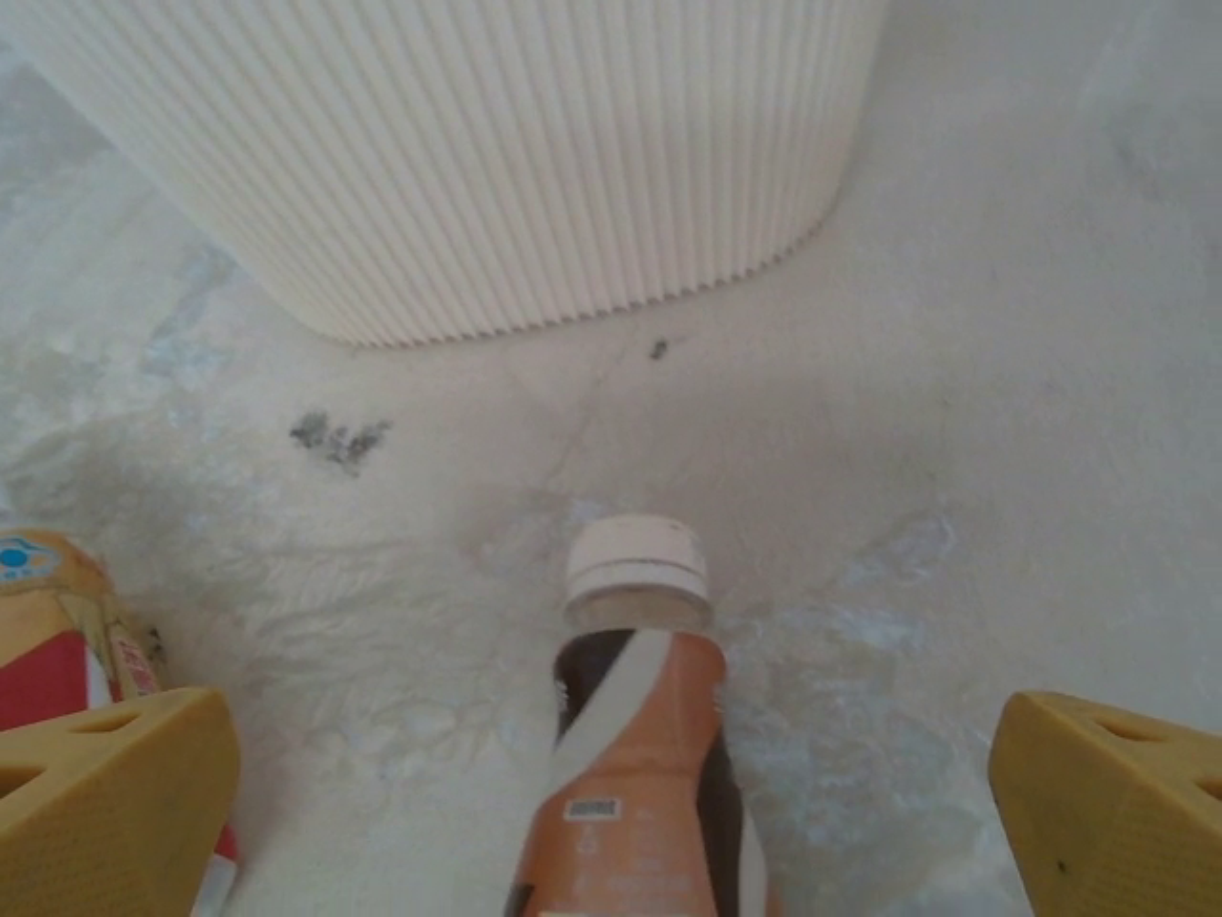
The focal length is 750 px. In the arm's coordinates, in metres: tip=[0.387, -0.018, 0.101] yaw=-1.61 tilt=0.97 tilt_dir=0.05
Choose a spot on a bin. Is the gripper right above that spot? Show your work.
Bin: pixel (478, 155)
Spot straight below the gripper: (644, 764)
Gap right in the picture ~ -0.033 m
Gap up in the picture ~ 0.123 m
Picture right, in the arm's axes = (cos(yaw), sin(yaw)) = (cos(-1.61), sin(-1.61)) = (-0.039, -0.999)
Picture up, in the arm's axes = (-sin(yaw), cos(yaw)) = (0.999, -0.039)
Move = gap right * picture right + gap up * picture up = -0.033 * (-0.039, -0.999) + 0.123 * (0.999, -0.039) = (0.124, 0.028) m
New position = tip + move = (0.387, -0.018) + (0.124, 0.028) = (0.511, 0.010) m
Distance to move = sqrt(0.124**2 + 0.028**2) = 0.127 m
Lined up (within 0.02 m)? 0.127 >= 0.02, so no
